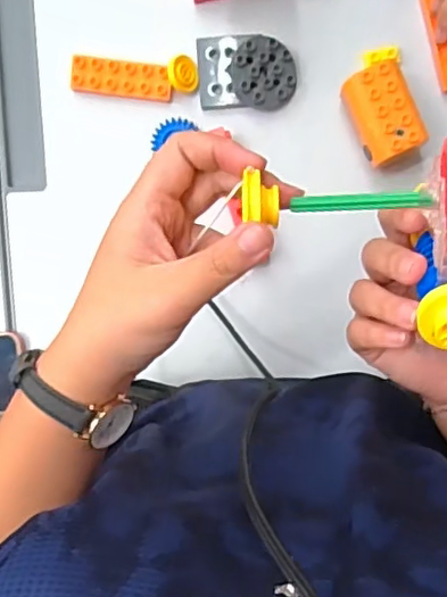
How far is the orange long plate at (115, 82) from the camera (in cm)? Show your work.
Edges: (70, 73), (171, 86)
Actual size ≈ 9.6 cm
Size in the image = √((171 − 70)² + (86 − 73)²) = 102 px
Focal length ≈ 640 px
Depth = focal length × actual size / size in the image = 640 × 9.6 / 102 = 60.2 cm
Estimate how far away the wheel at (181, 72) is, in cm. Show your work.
Edges: (183, 54), (183, 94)
Actual size ≈ 3.8 cm
Size in the image = 94 − 54 = 40 px
Depth = focal length × actual size / size in the image = 640 × 3.8 / 40 = 60.8 cm
